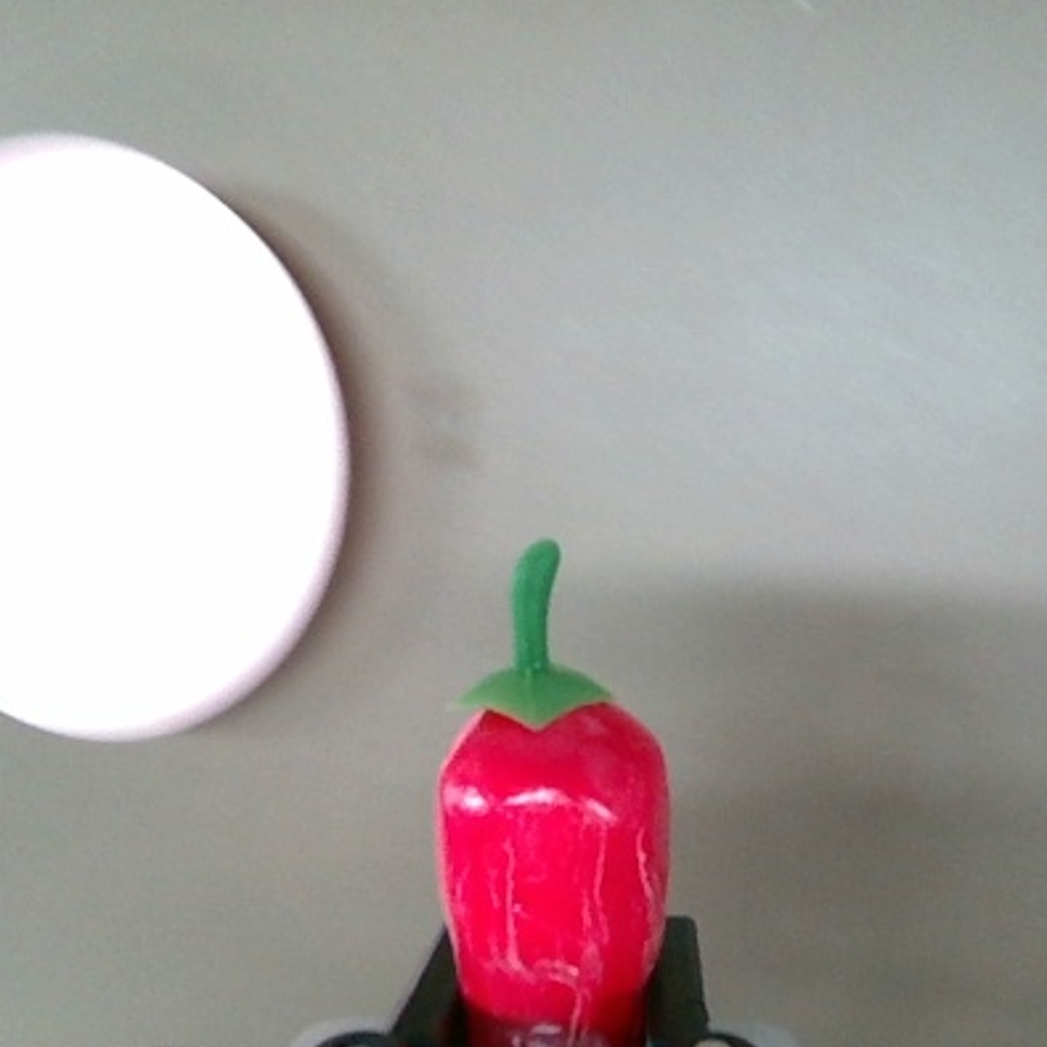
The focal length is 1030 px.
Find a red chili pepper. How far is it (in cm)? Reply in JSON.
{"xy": [552, 785], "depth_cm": 12.5}
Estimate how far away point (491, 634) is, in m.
0.349
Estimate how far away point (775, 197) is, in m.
0.314
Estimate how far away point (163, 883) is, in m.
0.389
